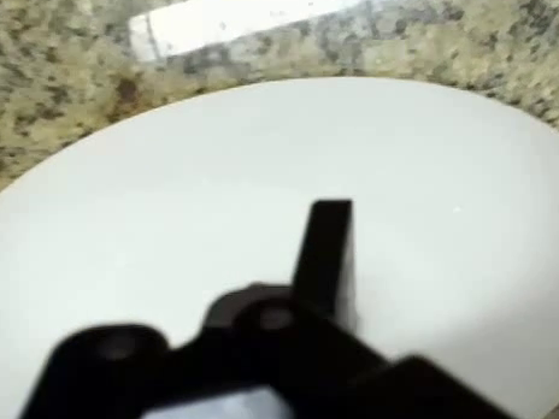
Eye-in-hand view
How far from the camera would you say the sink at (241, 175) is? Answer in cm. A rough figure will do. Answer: 47 centimetres.
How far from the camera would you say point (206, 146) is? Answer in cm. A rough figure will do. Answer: 45 centimetres.
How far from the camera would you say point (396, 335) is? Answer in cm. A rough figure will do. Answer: 58 centimetres.
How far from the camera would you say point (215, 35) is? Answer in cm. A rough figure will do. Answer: 42 centimetres.
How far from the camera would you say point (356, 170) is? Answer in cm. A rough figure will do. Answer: 48 centimetres.
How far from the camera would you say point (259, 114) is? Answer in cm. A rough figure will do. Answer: 44 centimetres.
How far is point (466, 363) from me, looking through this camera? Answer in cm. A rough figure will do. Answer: 59 centimetres.
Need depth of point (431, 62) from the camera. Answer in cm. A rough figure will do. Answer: 42 centimetres.
